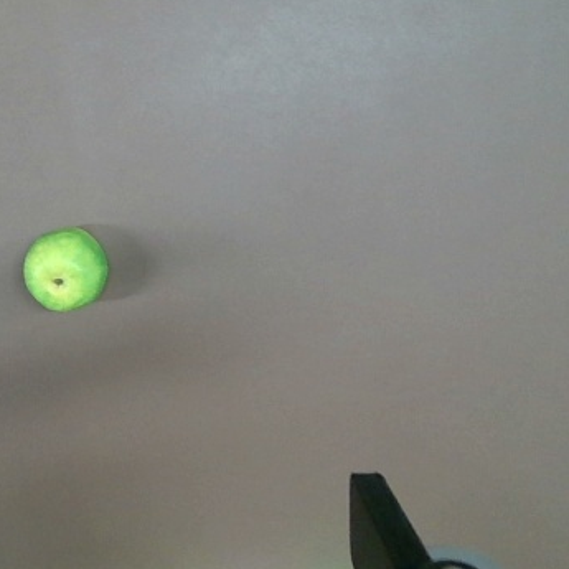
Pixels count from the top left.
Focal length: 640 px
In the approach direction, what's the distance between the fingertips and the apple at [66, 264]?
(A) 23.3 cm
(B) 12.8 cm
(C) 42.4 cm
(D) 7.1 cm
C
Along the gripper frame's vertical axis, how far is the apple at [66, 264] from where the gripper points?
0.2 cm up
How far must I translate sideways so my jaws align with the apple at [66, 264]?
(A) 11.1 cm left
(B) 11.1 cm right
A
